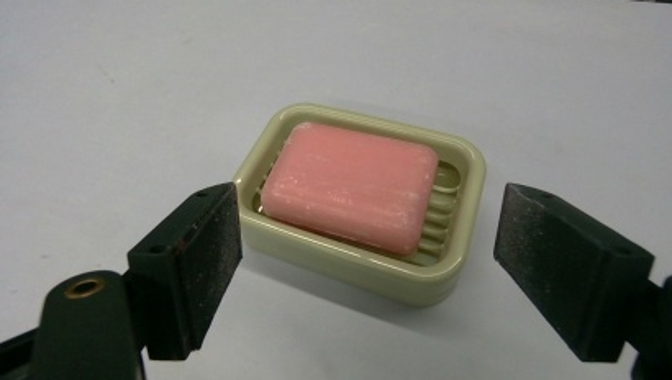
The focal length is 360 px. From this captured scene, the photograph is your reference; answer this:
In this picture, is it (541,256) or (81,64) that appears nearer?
(541,256)

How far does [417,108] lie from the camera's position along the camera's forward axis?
24.3 centimetres

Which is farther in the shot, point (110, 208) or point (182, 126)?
point (182, 126)

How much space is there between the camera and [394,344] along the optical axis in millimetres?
167

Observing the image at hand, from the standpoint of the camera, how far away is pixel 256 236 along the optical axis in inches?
7.09

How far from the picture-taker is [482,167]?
17.5 centimetres

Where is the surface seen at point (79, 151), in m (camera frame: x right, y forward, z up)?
(-0.183, 0.254, 0.028)

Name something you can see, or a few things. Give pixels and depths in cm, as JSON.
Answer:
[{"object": "pale cream-green dish", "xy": [466, 241], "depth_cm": 15.7}]

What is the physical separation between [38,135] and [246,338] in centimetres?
23.2

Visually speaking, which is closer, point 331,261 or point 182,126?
point 331,261

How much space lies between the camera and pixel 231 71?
0.282 m

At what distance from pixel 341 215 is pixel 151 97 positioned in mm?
205

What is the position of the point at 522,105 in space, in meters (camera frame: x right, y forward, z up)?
(0.124, 0.235, 0.056)

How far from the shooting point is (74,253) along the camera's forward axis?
21.1cm

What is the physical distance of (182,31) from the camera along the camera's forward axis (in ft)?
1.041

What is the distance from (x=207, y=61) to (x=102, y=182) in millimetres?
125

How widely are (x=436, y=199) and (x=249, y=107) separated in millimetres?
151

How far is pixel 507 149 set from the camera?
0.715ft
